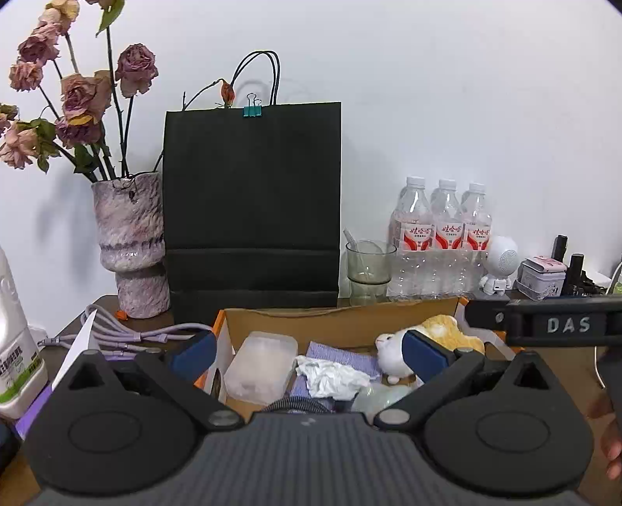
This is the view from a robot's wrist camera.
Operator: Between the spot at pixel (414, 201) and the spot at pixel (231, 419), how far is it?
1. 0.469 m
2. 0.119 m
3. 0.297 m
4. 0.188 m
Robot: 1
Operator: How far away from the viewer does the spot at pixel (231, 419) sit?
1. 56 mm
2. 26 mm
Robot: 1
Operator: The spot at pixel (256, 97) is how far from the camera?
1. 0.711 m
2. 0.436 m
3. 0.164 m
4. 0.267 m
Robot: 2
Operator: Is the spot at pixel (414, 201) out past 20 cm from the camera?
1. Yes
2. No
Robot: 1
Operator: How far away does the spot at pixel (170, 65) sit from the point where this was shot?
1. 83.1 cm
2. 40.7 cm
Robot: 2
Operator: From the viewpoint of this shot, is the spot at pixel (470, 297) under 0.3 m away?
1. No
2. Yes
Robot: 1
